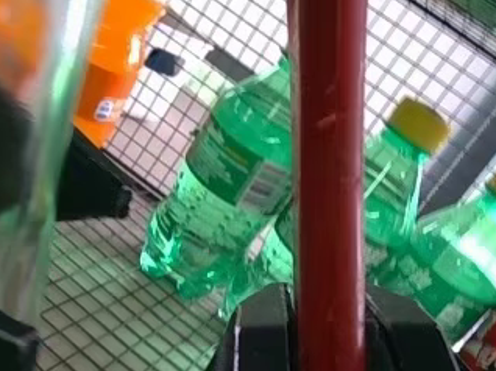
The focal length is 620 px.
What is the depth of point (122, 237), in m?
0.363
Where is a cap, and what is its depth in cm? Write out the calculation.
Location: (414, 120)
Opposite edges: (395, 107), (443, 142)
Size in pixels = √((443 − 395)² + (142 − 107)²) = 59 px
True size ≈ 2.9 cm
Distance = focal length × true size ÷ size in pixels = 620 × 2.9 ÷ 59 = 30.5 cm
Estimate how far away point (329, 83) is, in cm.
6.6
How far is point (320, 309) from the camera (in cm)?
7.0
